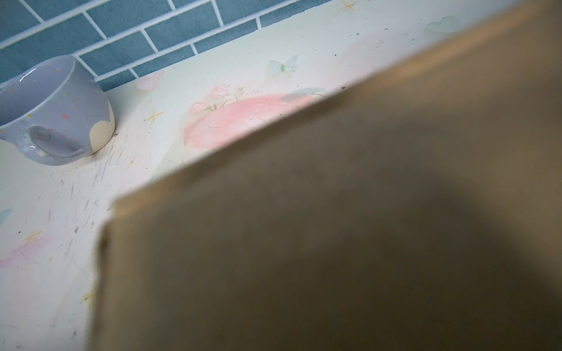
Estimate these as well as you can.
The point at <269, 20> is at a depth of 357 millimeters.
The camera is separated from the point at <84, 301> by 185 millimeters.
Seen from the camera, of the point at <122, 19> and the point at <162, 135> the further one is the point at <122, 19>.
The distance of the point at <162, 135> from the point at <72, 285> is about 179 millimeters.
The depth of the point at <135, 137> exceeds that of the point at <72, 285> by 83 millimeters.
